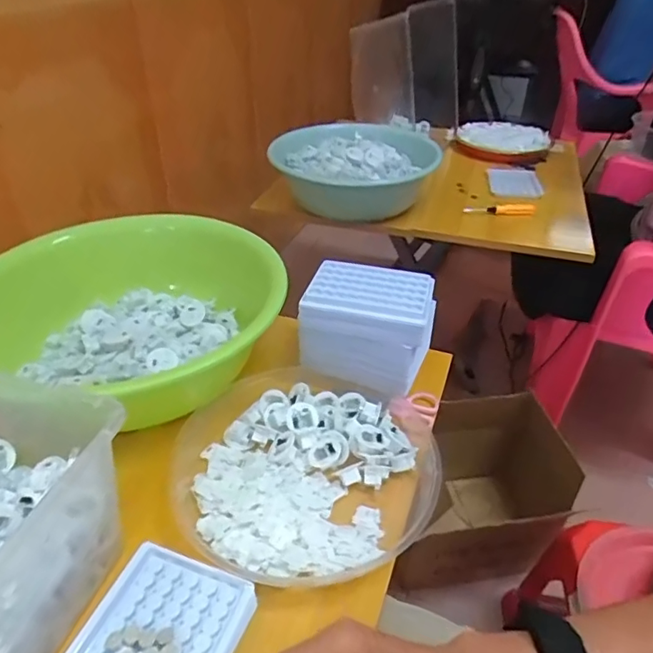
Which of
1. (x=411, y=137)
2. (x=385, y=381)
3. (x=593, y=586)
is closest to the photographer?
(x=385, y=381)

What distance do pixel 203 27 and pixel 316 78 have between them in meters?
0.565

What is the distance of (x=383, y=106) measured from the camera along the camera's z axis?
1.174 metres

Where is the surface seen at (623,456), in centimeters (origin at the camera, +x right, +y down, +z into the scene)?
(62.5, 27.5, 112.7)

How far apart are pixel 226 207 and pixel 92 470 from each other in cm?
125.7

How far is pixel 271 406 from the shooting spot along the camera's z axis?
549 millimetres

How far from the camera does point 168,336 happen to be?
24.46 inches

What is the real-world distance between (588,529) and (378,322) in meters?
0.459

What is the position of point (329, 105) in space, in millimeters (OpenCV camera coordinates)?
(11, -730, 1768)

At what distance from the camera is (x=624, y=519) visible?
1080 mm

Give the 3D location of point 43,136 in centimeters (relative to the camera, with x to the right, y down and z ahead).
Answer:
(-43.8, -29.3, 82.7)

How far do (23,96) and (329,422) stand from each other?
64.8cm

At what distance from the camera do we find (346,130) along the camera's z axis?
0.979 metres

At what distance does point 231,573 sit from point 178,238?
0.419 meters

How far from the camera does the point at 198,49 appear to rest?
1.181 m

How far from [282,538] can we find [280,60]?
1.389 metres

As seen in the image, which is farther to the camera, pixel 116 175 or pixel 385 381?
pixel 116 175

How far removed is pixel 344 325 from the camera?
0.545 m

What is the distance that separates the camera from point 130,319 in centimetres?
65.2

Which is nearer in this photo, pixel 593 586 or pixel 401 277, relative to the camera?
pixel 401 277

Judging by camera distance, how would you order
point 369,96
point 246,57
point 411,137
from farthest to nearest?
1. point 246,57
2. point 369,96
3. point 411,137

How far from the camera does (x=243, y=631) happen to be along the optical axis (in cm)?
37.9

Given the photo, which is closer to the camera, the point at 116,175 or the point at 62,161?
the point at 62,161
